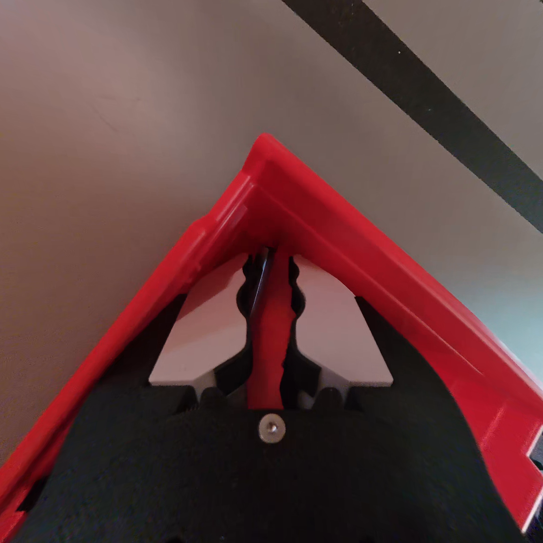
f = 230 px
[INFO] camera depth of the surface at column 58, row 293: 145 millimetres.
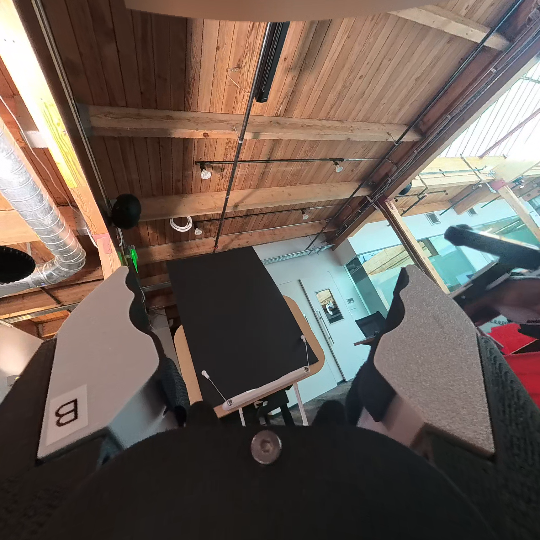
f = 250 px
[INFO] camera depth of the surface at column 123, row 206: 2756 millimetres.
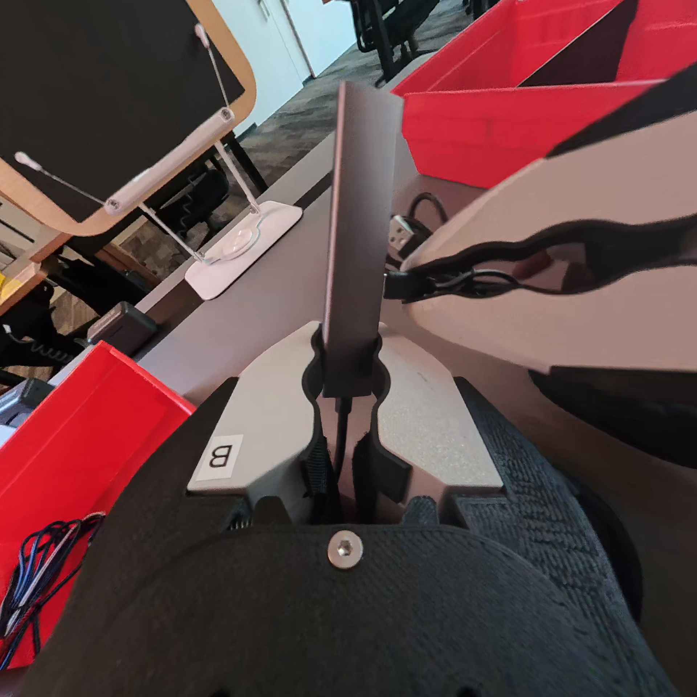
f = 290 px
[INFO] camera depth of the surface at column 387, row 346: 108 millimetres.
